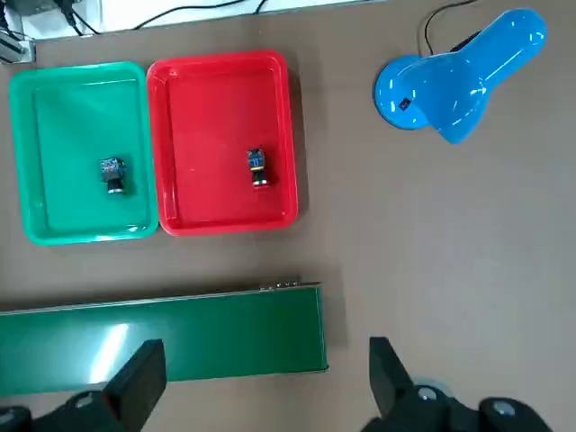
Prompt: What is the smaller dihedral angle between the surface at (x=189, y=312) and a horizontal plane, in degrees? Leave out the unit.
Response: 0

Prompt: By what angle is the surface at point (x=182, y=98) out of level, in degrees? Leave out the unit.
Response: 0

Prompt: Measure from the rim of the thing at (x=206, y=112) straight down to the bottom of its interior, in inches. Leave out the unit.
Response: 1.2

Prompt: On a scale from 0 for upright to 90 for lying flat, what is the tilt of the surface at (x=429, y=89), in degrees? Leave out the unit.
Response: 72

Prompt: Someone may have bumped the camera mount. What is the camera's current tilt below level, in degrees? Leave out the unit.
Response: 88

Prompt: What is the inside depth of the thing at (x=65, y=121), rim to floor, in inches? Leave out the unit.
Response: 1.2

